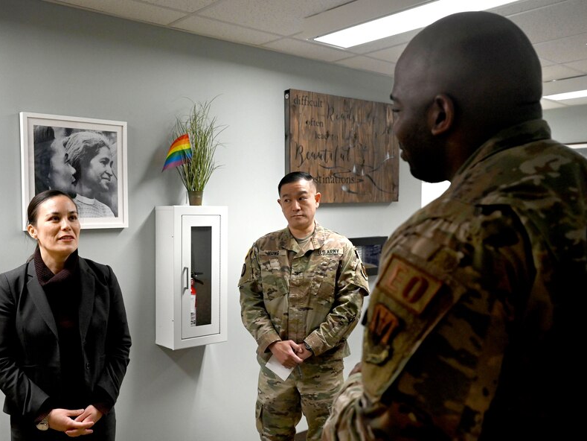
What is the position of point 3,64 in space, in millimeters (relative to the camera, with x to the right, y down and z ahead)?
(-1333, -716, 2287)

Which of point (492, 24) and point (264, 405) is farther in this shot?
point (264, 405)

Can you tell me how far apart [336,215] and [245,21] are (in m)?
1.56

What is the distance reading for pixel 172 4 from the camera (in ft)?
7.91

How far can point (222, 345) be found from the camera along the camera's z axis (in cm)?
311

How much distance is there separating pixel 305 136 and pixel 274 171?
0.34 m

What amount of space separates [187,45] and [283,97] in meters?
0.75

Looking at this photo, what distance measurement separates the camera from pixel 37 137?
7.74 feet

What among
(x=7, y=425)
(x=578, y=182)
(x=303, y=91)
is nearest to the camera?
(x=578, y=182)

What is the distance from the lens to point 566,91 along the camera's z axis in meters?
4.55

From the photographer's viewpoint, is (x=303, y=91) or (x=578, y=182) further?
(x=303, y=91)

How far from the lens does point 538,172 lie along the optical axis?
0.63 metres

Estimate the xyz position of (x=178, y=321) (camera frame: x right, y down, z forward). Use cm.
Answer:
(-62, 54, 269)

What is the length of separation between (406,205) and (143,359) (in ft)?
8.29

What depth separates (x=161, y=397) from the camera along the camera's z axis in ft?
9.27

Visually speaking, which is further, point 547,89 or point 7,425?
point 547,89

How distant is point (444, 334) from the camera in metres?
0.60

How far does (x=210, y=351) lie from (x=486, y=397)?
8.64 ft

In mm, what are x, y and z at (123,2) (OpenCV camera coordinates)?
(-817, -1047, 2399)

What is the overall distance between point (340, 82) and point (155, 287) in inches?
79.5

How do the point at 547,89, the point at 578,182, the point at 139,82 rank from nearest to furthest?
the point at 578,182
the point at 139,82
the point at 547,89

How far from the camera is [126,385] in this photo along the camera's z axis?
267cm

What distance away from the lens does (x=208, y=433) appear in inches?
119
